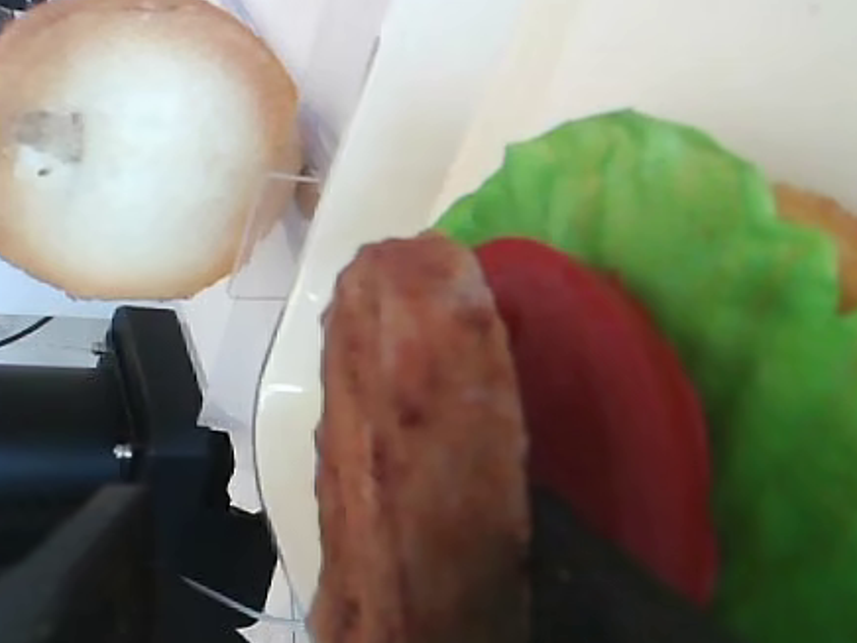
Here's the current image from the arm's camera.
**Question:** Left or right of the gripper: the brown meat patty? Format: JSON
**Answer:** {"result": "right"}

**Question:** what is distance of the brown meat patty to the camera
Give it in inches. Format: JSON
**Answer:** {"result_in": 4.3}

